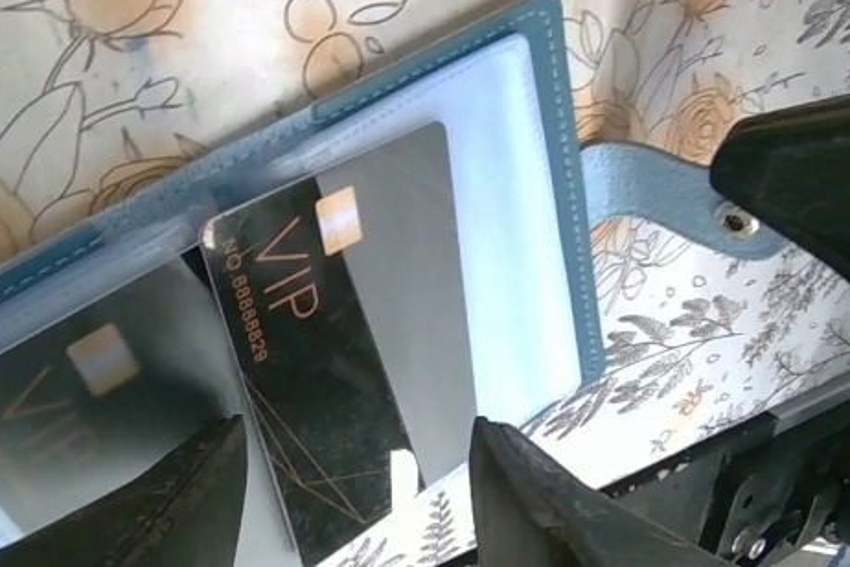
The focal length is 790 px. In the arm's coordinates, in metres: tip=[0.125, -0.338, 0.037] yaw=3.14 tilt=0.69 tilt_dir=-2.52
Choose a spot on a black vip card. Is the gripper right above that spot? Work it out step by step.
Black vip card: at (322, 405)
Spot straight below the gripper: (327, 408)
Error right in the image ≈ -0.001 m
Error up in the image ≈ 0.000 m
Image right, in the arm's axes = (cos(yaw), sin(yaw)) = (cos(3.14), sin(3.14)) = (-1.000, 0.002)
Image up, in the arm's axes = (-sin(yaw), cos(yaw)) = (-0.002, -1.000)
Move = error right × image right + error up × image up = -0.001 × (-1.000, 0.002) + 0.000 × (-0.002, -1.000) = (0.001, 0.000) m
Target = tip + move = (0.125, -0.338) + (0.001, 0.000) = (0.126, -0.338) m
Distance to move = √(0.001² + 0.000²) = 0.001 m
Lined up (within 0.02 m)? 0.001 < 0.02, so yes
